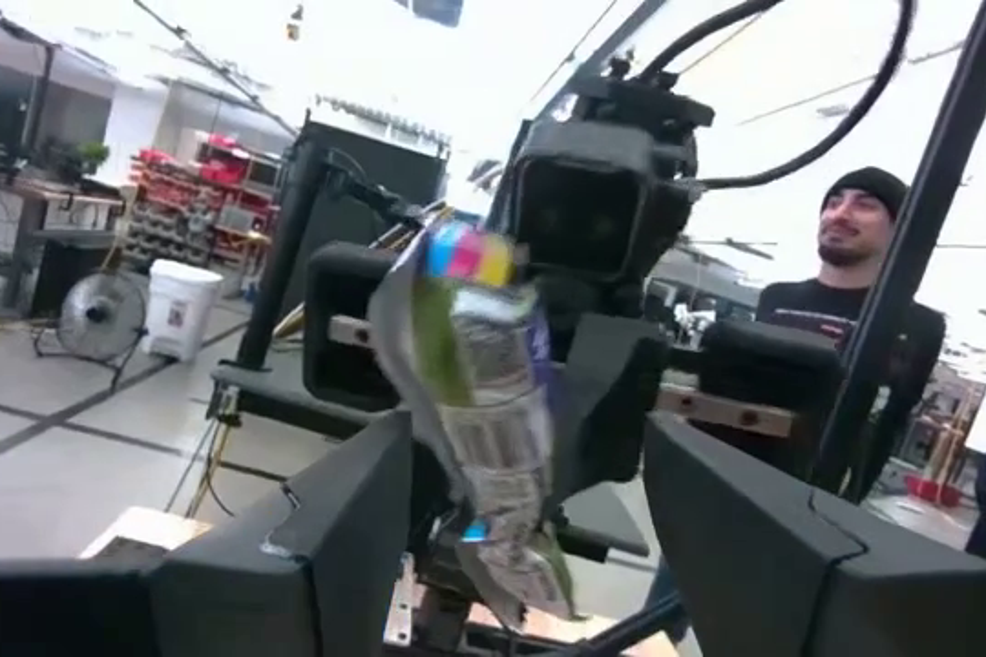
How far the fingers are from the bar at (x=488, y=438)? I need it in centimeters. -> 1.6 centimeters
